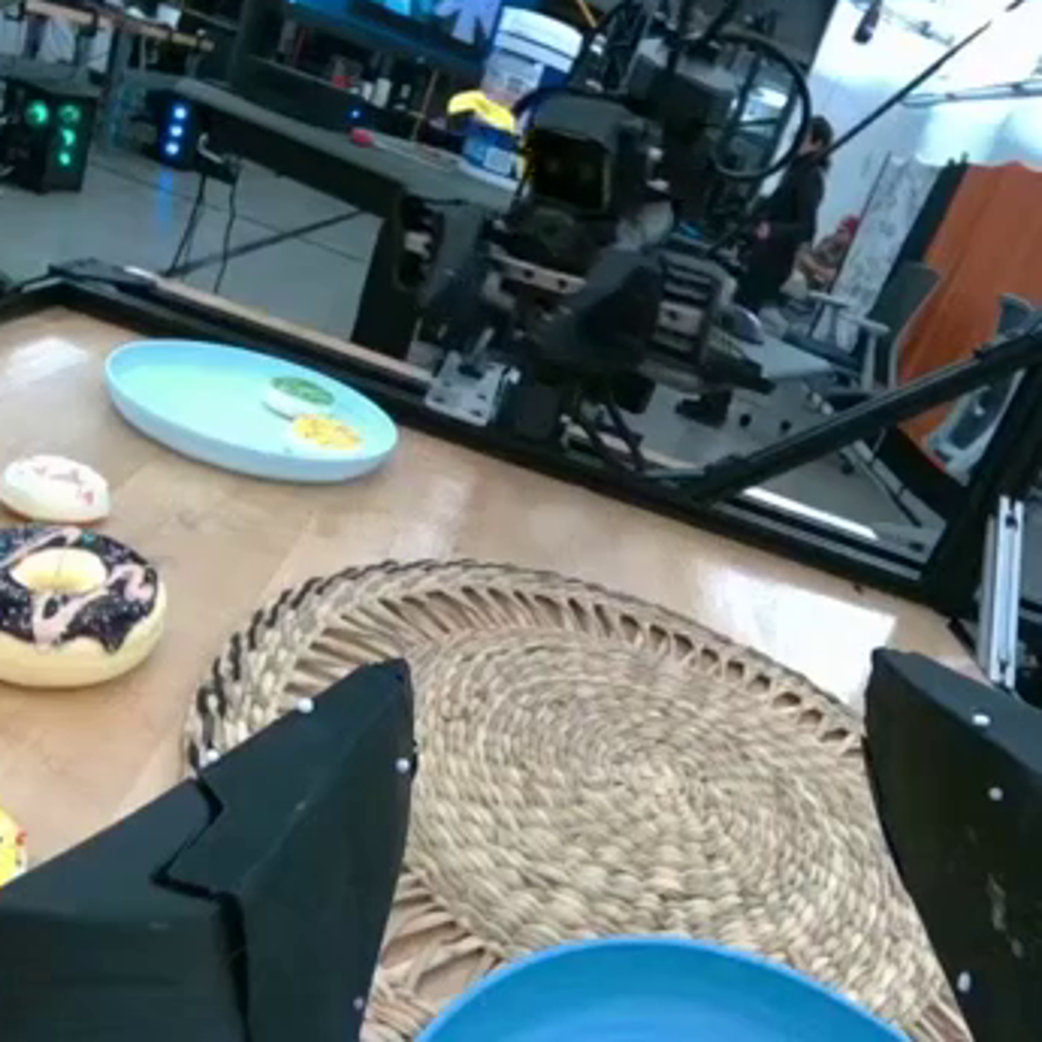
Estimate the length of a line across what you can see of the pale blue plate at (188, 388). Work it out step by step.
Real size: about 18.0 cm
Edge pixels: (105, 368), (388, 455)
Apparent size = sqrt((388 - 105)^2 + (455 - 368)^2) = 296 px
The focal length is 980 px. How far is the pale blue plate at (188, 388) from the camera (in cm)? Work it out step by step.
Depth = focal length * real size / apparent size = 980 * 18.0 / 296 = 59.6 cm
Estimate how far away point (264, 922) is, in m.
0.06
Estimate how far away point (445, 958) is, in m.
0.30
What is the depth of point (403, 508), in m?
0.61
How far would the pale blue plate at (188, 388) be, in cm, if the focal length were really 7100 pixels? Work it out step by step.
Depth = focal length * real size / apparent size = 7100 * 18.0 / 296 = 431.8 cm
